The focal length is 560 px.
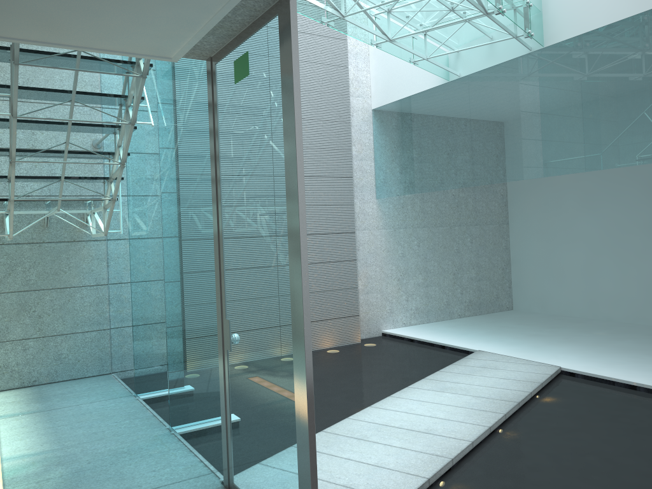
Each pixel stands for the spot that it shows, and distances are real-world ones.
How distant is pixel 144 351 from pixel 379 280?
334 cm

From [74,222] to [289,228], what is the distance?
3615 mm

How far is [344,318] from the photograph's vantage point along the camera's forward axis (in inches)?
245

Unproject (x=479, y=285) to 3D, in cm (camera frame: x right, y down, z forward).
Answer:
(207, 82, 760)

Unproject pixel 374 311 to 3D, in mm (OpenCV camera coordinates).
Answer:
(569, 1019, 6676)

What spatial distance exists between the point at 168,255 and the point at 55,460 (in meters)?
1.27

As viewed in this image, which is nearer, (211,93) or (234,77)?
(234,77)

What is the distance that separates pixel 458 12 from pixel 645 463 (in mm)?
3412

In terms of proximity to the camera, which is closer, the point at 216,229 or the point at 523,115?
the point at 216,229

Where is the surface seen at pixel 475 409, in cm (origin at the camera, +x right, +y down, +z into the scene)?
(97, 120, 366)

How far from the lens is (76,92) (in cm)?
337

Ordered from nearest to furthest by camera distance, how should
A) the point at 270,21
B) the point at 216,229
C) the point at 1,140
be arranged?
1. the point at 270,21
2. the point at 216,229
3. the point at 1,140

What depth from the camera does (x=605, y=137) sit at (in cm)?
426

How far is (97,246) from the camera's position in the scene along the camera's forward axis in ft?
16.7

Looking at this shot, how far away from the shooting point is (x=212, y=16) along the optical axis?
82.4 inches

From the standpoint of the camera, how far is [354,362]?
17.7 feet

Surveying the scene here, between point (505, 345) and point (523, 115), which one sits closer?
point (523, 115)

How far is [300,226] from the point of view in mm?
1978

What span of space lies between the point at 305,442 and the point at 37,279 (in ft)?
12.2

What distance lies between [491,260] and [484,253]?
0.16 meters

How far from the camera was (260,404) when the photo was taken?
7.60 feet

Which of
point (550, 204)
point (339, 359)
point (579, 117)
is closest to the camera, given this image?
point (579, 117)

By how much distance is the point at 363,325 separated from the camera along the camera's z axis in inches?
259
